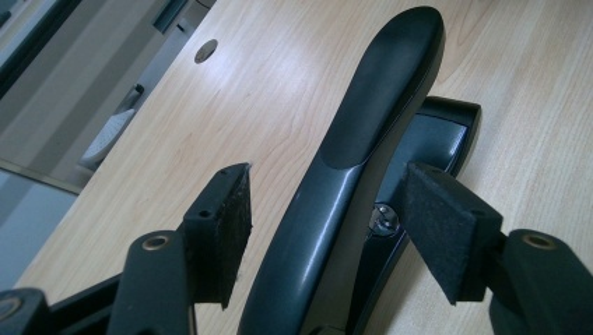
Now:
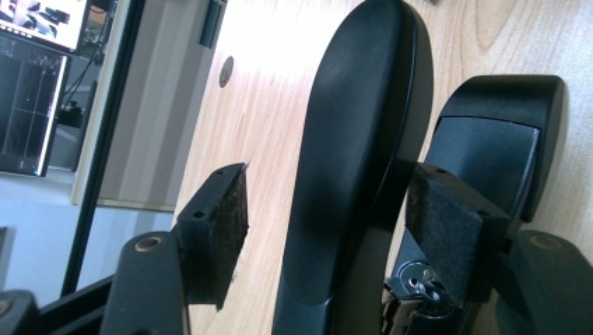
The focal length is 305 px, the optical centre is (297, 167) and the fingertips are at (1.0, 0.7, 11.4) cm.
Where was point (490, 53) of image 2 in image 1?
[443, 85]
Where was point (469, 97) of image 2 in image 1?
[429, 105]
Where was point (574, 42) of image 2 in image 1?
[489, 90]
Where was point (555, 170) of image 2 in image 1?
[468, 158]
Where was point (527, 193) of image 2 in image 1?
[453, 167]
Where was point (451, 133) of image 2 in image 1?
[414, 124]
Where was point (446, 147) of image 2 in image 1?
[409, 134]
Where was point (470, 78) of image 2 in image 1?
[429, 96]
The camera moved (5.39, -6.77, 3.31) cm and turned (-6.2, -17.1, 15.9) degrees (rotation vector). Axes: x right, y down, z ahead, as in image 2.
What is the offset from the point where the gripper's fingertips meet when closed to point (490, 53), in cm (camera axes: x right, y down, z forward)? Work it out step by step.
Match in image 1: (443, 85)
Lens distortion: small
Corrected for the turn = (443, 85) rotated by (6.2, 17.1, -15.9) degrees = (544, -36)
Disparity in y = -36 − 53 = -89 px
Pixels from centre = -36 − 167 = -203 px
Depth = (focal length × move down − pixels from centre × move ahead) / disparity = (305 × (-6.77) − (-203) × 3.31) / (-89) = (-2064.85 − (-671.93)) / (-89) = -1392.92 / (-89) = 15.7 cm
Right of the camera = (x − centre x) × depth / focal length = (490 − 297) × 15.7 / 305 = 9.9 cm
Down from the camera = (y − centre y) × depth / focal length = (53 − 167) × 15.7 / 305 = -5.9 cm
Offset = (right, down, depth) − fingertips = (9.9, -5.9, 15.7) − (1.0, 0.7, 11.4) = (8.9, -6.6, 4.3) cm
Is that point where the fingertips would close? no
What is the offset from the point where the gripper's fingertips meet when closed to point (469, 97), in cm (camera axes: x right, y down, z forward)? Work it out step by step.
Match in image 1: (429, 105)
Lens distortion: small
Corrected for the turn = (429, 105) rotated by (6.2, 17.1, -15.9) degrees = (530, -3)
Disparity in y = -3 − 97 = -100 px
Pixels from centre = -3 − 167 = -170 px
Depth = (focal length × move down − pixels from centre × move ahead) / disparity = (305 × (-6.77) − (-170) × 3.31) / (-100) = (-2064.85 − (-562.7)) / (-100) = -1502.15 / (-100) = 15.0 cm
Right of the camera = (x − centre x) × depth / focal length = (469 − 297) × 15.0 / 305 = 8.5 cm
Down from the camera = (y − centre y) × depth / focal length = (97 − 167) × 15.0 / 305 = -3.4 cm
Offset = (right, down, depth) − fingertips = (8.5, -3.4, 15.0) − (1.0, 0.7, 11.4) = (7.5, -4.1, 3.6) cm
Is that point where the fingertips would close? no
